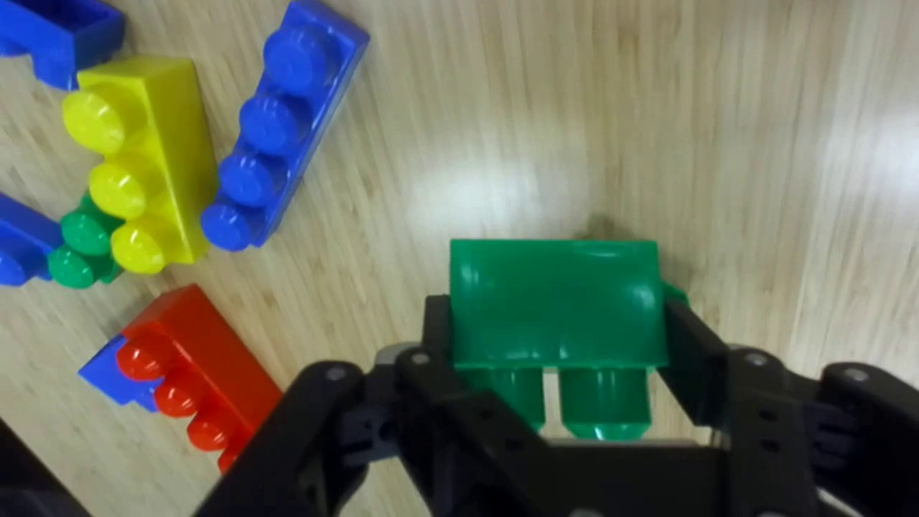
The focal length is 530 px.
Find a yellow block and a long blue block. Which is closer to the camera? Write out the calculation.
Yellow block: pixel (135, 119), depth ≈ 23.2 cm
Long blue block: pixel (314, 49), depth ≈ 20.9 cm
Comparison: 20.9 < 23.2
Answer: long blue block
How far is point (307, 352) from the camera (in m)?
0.362
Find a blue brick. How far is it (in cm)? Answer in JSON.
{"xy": [30, 232], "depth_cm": 31.5}
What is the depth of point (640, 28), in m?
0.217
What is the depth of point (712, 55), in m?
0.218
